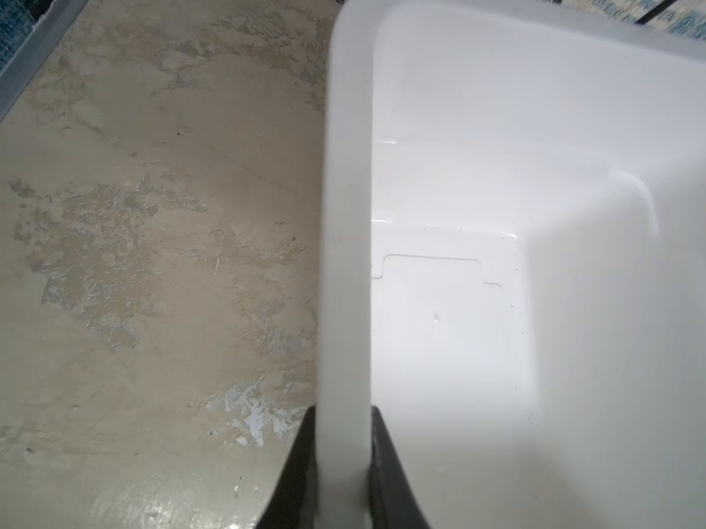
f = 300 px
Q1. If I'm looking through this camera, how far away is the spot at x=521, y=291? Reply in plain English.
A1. I'd say 268 millimeters.

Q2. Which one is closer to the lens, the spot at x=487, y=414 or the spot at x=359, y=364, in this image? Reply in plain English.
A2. The nearer one is the spot at x=359, y=364.

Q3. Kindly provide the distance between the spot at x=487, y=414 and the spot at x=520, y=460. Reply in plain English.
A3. The distance is about 41 millimeters.

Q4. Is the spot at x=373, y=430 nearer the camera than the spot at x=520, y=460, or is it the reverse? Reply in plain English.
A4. The spot at x=373, y=430 is closer.

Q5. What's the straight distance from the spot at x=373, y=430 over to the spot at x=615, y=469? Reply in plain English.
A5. Around 217 millimeters.

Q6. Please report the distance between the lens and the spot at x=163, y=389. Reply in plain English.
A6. Close to 215 millimeters.

